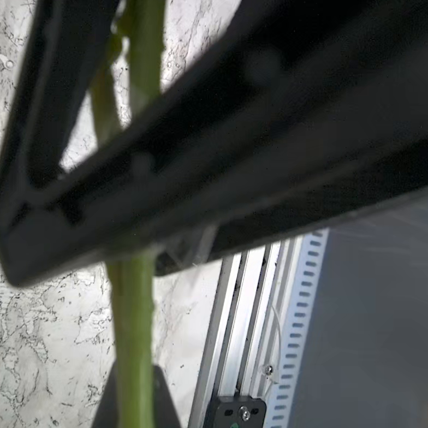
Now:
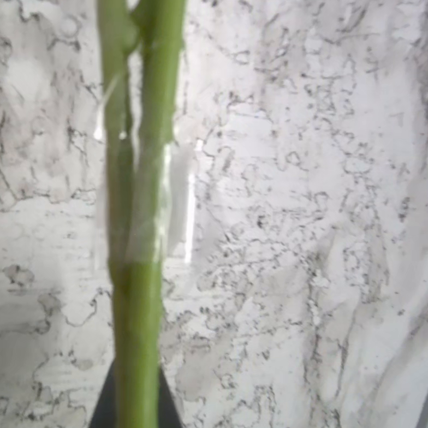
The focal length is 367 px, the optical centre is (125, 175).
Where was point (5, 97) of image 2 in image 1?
out of view
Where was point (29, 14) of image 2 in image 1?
out of view
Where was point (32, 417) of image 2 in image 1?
out of view
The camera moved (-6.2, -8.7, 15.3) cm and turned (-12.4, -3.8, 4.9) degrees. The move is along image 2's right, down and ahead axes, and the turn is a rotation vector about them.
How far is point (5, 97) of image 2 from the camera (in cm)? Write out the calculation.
Same point in image 1: out of view, so can't triangulate
Depth by eye ≈ 9.4 cm
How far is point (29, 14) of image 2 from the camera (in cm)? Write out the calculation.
Same point in image 1: out of view, so can't triangulate
Depth by eye ≈ 9.2 cm
